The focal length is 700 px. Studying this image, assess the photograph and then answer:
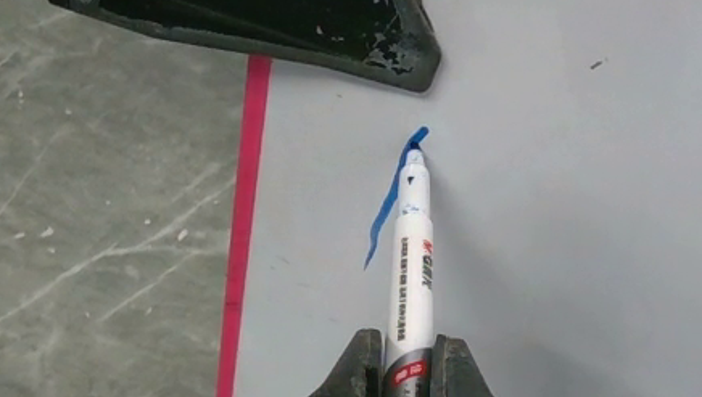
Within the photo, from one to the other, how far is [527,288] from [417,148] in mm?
67

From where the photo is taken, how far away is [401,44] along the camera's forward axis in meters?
0.179

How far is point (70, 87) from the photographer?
425 millimetres

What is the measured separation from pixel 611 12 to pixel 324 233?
105 millimetres

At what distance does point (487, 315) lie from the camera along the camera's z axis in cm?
23.4

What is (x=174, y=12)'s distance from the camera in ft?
0.541

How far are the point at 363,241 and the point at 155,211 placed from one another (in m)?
0.210

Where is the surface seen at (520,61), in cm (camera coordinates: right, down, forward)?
(4.6, -3.7, 18.8)

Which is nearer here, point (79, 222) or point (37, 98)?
point (79, 222)

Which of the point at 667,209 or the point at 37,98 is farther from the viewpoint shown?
the point at 37,98

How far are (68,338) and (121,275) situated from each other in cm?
4.0

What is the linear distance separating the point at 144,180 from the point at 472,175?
250 millimetres

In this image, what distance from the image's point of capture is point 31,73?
0.426m

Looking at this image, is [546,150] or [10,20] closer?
[546,150]

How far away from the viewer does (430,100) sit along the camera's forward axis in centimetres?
19.5

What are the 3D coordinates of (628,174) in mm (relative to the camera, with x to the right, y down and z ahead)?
(84, -7, 203)

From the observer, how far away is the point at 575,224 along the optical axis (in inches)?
8.39

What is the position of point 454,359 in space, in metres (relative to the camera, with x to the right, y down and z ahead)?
(0.019, 0.030, 0.126)

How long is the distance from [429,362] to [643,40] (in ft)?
0.357

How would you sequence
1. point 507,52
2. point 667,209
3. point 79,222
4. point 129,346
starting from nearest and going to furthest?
point 507,52 < point 667,209 < point 129,346 < point 79,222

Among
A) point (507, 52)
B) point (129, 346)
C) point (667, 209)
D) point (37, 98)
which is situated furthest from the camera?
point (37, 98)

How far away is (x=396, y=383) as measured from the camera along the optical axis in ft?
0.417

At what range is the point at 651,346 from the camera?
0.779ft
